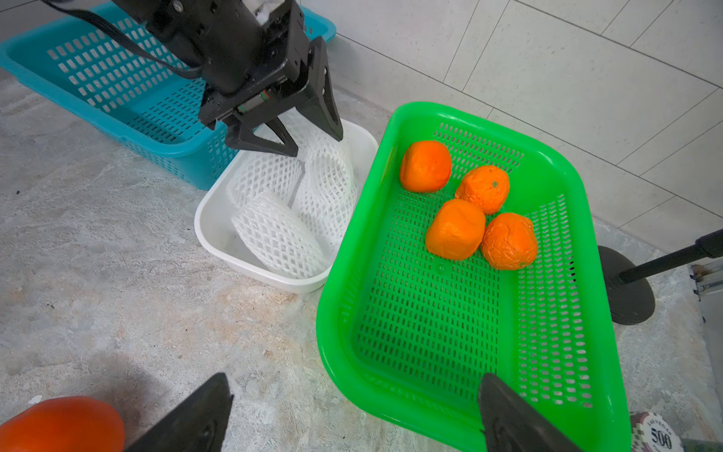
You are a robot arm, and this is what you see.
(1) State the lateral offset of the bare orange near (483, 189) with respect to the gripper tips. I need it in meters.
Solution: right: 0.184 m
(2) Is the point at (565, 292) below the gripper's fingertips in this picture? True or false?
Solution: false
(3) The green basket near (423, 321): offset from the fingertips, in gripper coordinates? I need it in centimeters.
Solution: right: 8.8 cm / down: 13.8 cm / forward: 17.8 cm
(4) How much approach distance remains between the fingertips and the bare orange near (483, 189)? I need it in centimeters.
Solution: 28.7 cm
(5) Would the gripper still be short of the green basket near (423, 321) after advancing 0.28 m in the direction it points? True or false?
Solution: false
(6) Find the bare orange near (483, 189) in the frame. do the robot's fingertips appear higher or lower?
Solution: lower
